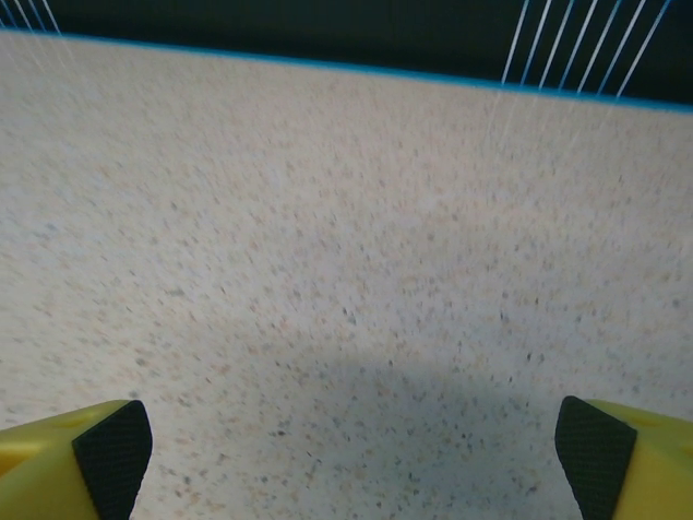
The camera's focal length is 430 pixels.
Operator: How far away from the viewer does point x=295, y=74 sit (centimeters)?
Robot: 41.2 cm
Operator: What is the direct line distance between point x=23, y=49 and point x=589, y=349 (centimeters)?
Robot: 57.6 cm
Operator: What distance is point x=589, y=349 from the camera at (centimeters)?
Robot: 22.3 cm
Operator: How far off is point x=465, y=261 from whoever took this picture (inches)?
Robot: 10.2 in
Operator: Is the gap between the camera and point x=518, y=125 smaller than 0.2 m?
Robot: nope
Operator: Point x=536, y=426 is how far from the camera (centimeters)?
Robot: 19.7 cm
